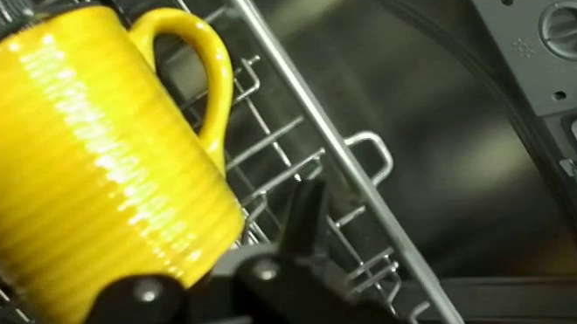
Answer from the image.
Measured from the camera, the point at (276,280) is eleven centimetres away.
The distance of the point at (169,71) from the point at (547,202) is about forty-two centimetres.
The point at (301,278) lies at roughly eleven centimetres from the camera.
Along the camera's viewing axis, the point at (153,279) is eleven centimetres out.
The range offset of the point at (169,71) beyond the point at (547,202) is twenty-three centimetres.
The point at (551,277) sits fifty-three centimetres from the camera.
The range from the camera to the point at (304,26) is fifty-four centimetres.
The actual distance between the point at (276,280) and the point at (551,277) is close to forty-eight centimetres.
